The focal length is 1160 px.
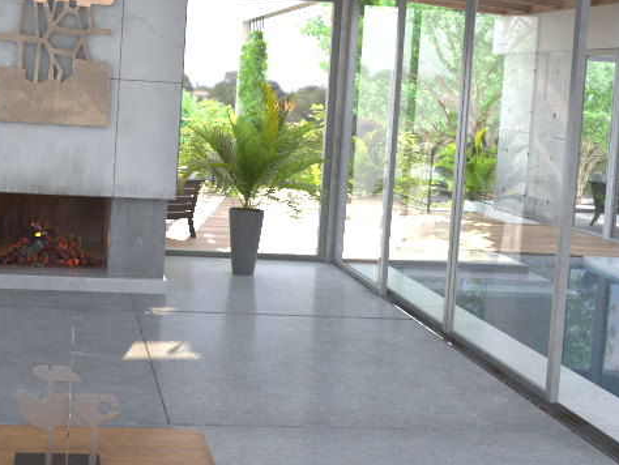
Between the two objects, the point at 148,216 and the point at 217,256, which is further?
the point at 217,256

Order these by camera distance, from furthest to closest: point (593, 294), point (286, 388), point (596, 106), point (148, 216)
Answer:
point (596, 106) → point (593, 294) → point (148, 216) → point (286, 388)

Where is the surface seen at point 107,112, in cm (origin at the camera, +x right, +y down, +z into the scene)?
(-160, -94, 904)

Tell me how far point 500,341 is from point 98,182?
11.3 feet

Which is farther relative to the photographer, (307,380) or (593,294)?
(593,294)

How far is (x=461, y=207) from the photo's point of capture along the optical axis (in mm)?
8413

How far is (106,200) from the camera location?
10428 millimetres

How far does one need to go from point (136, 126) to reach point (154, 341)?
7.18ft

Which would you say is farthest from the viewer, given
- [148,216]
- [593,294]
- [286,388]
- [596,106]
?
[596,106]

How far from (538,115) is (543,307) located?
1.16m

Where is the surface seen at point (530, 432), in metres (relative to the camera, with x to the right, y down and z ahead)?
(1.16, 1.05, 6.28)

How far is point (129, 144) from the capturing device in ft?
30.0

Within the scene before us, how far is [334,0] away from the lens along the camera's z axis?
11471 mm

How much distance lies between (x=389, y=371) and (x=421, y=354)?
0.60 metres

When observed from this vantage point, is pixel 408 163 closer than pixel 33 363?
No

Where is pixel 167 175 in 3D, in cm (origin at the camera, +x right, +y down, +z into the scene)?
(-114, -46, 925)

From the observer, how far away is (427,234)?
30.0 ft

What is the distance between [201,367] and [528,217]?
2.20 meters

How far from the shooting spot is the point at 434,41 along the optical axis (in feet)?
30.0

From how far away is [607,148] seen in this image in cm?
1544

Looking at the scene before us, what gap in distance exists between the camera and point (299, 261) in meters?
11.7

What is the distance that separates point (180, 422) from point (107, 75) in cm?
392

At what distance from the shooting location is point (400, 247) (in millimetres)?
9845
